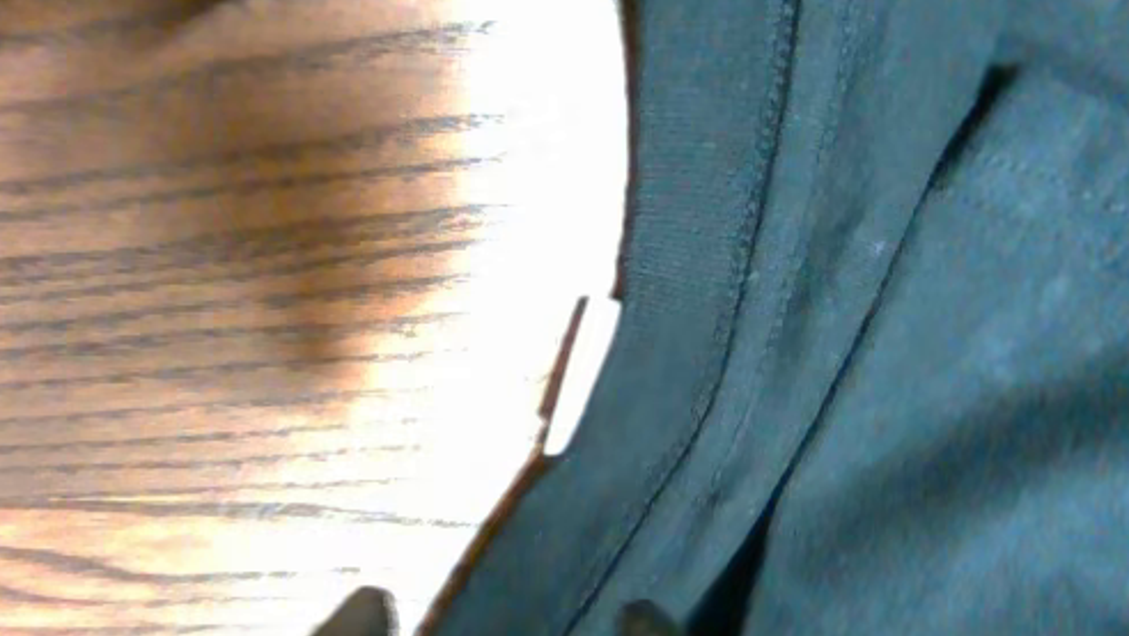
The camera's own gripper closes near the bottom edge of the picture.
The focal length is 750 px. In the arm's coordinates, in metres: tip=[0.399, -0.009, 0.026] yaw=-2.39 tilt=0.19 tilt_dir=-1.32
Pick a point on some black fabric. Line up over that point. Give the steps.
Black fabric: pixel (923, 370)
Where the gripper would land: (486, 505)
Error right in the picture ≈ 0.076 m
Error up in the picture ≈ 0.022 m
Picture right, in the arm's axes = (cos(yaw), sin(yaw)) = (cos(-2.39), sin(-2.39)) = (-0.731, -0.683)
Picture up, in the arm's axes = (-sin(yaw), cos(yaw)) = (0.683, -0.731)
Move = error right × picture right + error up × picture up = 0.076 × (-0.731, -0.683) + 0.022 × (0.683, -0.731) = (-0.041, -0.068) m
Target = tip + move = (0.399, -0.009) + (-0.041, -0.068) = (0.358, -0.077) m
Length of the move = √((-0.041)² + (-0.068)²) = 0.079 m
Lined up before moving (within 0.02 m)? 0.079 ≥ 0.02, so no
